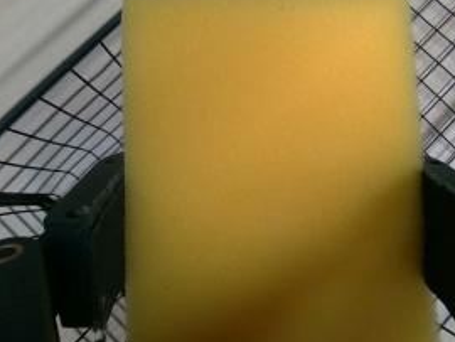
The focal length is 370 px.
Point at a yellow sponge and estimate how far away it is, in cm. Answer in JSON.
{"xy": [272, 157], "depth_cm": 8.0}
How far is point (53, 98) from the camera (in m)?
0.18
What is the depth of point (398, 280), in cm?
8.1
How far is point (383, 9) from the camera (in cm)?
8.2
